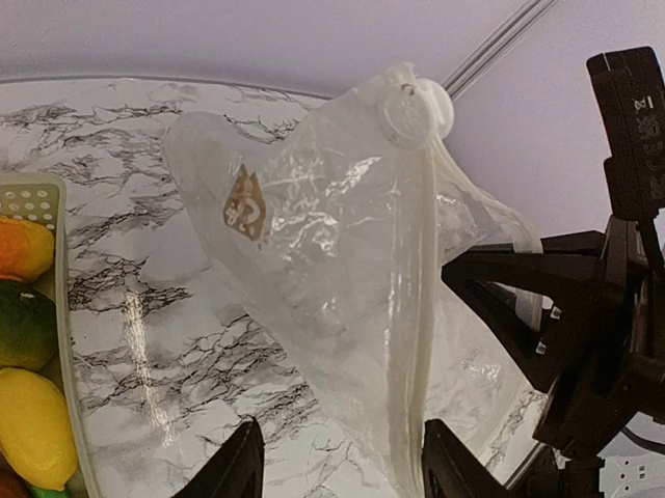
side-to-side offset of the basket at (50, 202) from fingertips Roughly 9.4 in to the left for the basket at (50, 202).
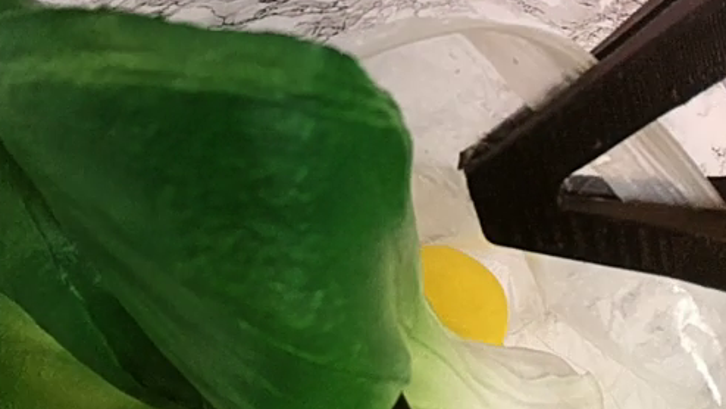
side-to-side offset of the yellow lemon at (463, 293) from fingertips Roughly 2.7 in to the right for the yellow lemon at (463, 293).
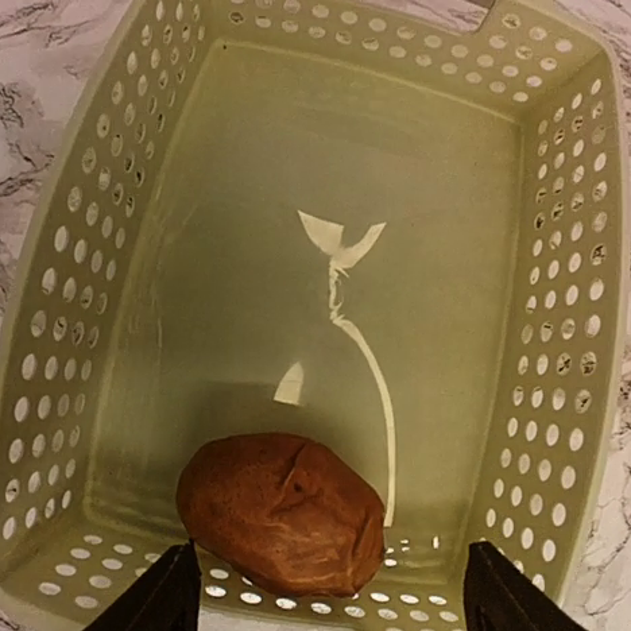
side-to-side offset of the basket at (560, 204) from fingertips Roughly 4.3 in to the right for the basket at (560, 204).
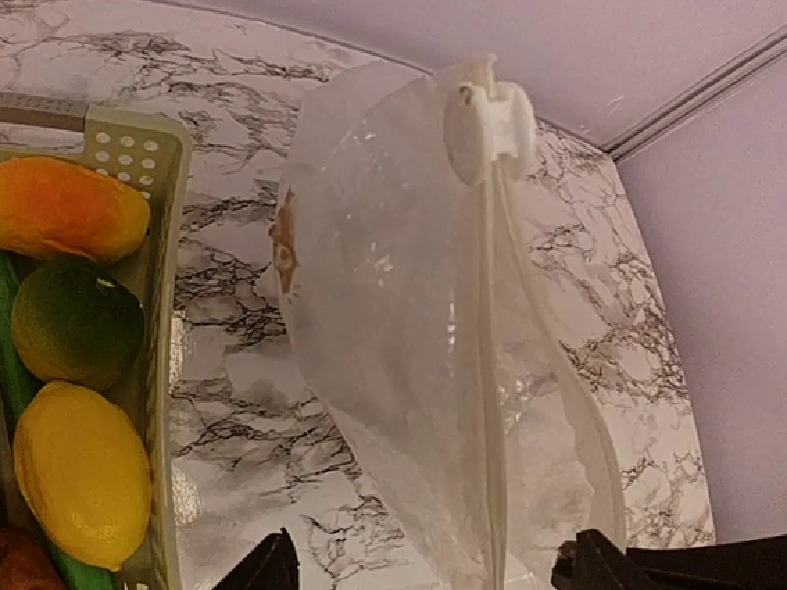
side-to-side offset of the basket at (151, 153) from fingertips Roughly 6.3 in to the left for the basket at (151, 153).
